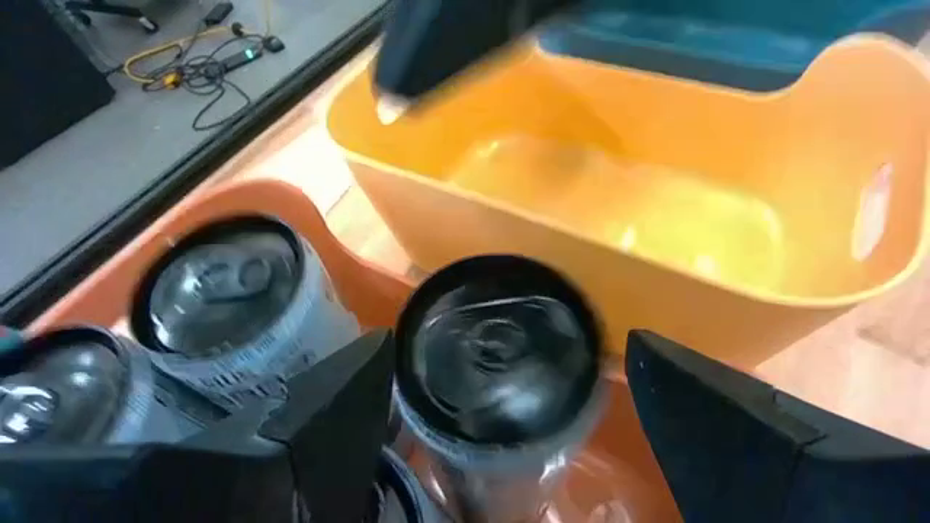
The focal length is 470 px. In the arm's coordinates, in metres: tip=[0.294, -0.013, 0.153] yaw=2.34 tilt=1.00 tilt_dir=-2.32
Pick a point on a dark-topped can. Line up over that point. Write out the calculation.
Dark-topped can: at (496, 356)
Going straight down, the gripper lands at: (512, 363)
Error right in the image ~ -0.004 m
Error up in the image ~ 0.002 m
Image right, in the arm's axes = (cos(yaw), sin(yaw)) = (cos(2.34), sin(2.34)) = (-0.696, 0.718)
Image up, in the arm's axes = (-sin(yaw), cos(yaw)) = (-0.718, -0.696)
Move = error right * image right + error up * image up = -0.004 * (-0.696, 0.718) + 0.002 * (-0.718, -0.696) = (0.001, -0.004) m
Goal = tip + move = (0.294, -0.013) + (0.001, -0.004) = (0.295, -0.017) m
Length of the move = sqrt(0.001**2 + (-0.004)**2) = 0.004 m
Lined up to begin with (within 0.02 m)? 0.004 < 0.02, so yes
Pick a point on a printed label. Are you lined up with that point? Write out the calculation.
Printed label: at (294, 349)
Going straight down, the gripper lands at: (512, 363)
Error right in the image ~ -0.065 m
Error up in the image ~ 0.015 m
Image right, in the arm's axes = (cos(yaw), sin(yaw)) = (cos(2.34), sin(2.34)) = (-0.696, 0.718)
Image up, in the arm's axes = (-sin(yaw), cos(yaw)) = (-0.718, -0.696)
Move = error right * image right + error up * image up = -0.065 * (-0.696, 0.718) + 0.015 * (-0.718, -0.696) = (0.034, -0.057) m
Goal = tip + move = (0.294, -0.013) + (0.034, -0.057) = (0.328, -0.070) m
Length of the move = sqrt(0.034**2 + (-0.057)**2) = 0.066 m
Lined up (within 0.02 m)? 0.066 >= 0.02, so no
